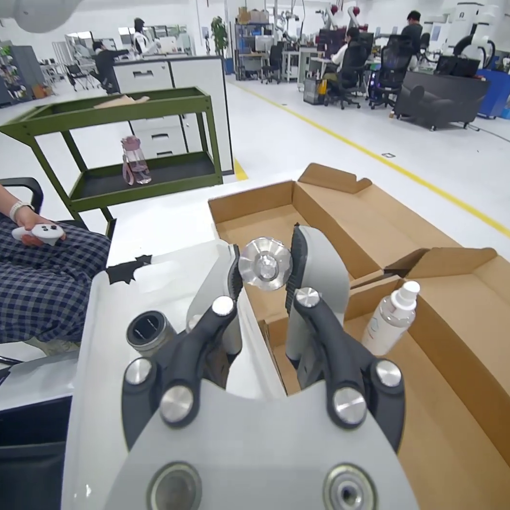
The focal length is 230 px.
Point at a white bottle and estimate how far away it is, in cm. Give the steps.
Location: (394, 316)
Endpoints: (378, 306), (408, 327)
Size in pixels = sqrt((408 - 378)**2 + (327 - 306)**2) = 37 px
Real size ~ 3.9 cm
Depth = focal length * real size / size in pixels = 230 * 3.9 / 37 = 24.2 cm
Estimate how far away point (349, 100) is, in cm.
403.9
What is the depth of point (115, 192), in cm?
95.1
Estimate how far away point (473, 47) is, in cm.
256.1
